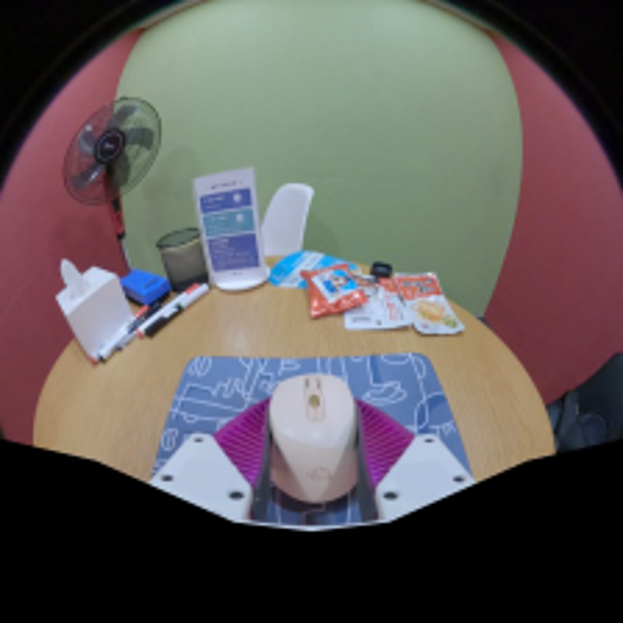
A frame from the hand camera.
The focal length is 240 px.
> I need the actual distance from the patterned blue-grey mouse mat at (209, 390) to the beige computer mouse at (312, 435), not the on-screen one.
The distance is about 6.7 inches.
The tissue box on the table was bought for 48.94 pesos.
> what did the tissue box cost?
The tissue box cost 48.94 pesos.
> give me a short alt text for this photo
A gripper at a computer mouse on a patterned mat, with snack packets, markers and a sign on a round wooden table.
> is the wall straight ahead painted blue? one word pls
No
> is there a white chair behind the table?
Yes, a white chair back shows behind the table.
